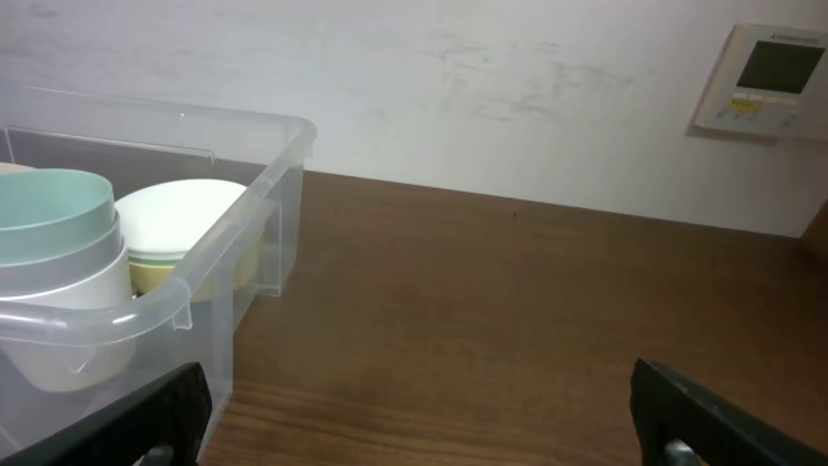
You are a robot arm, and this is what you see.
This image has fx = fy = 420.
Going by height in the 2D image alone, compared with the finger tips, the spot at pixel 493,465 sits lower.
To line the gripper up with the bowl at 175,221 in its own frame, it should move 0.212 m left and 0.076 m down.
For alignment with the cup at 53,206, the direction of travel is left.
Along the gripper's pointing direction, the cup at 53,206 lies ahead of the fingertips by 0.157 m.
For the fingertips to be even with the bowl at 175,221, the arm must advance 0.270 m.
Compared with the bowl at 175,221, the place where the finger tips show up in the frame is lower.
